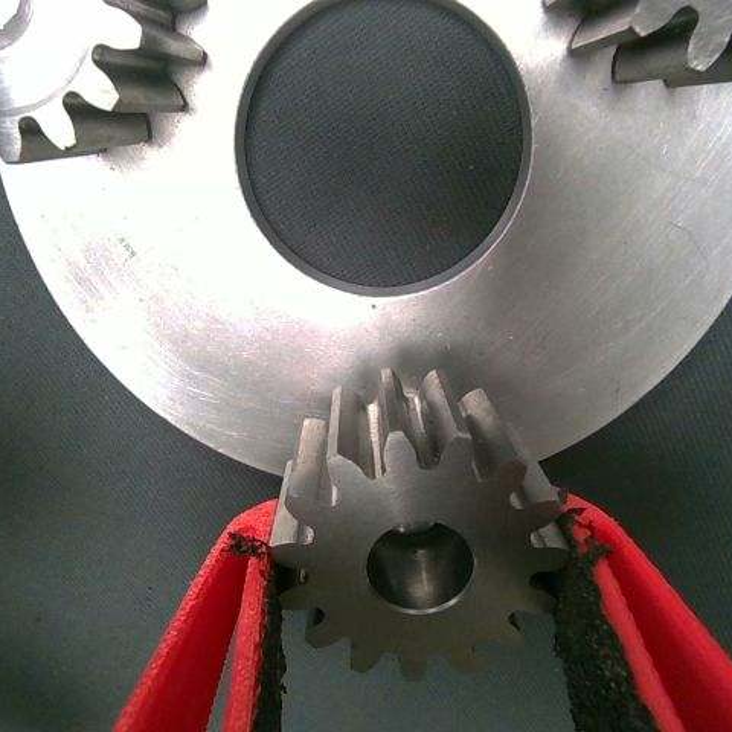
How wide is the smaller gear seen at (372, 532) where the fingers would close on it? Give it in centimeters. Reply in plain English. The real-world width of the smaller gear seen at (372, 532) is close to 3.8 centimeters.
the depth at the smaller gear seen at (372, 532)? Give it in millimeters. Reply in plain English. The smaller gear seen at (372, 532) has a depth from the camera of 77 millimeters.
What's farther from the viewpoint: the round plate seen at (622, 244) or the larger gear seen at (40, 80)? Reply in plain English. Of the round plate seen at (622, 244) and the larger gear seen at (40, 80), the one farther from the camera is the round plate.
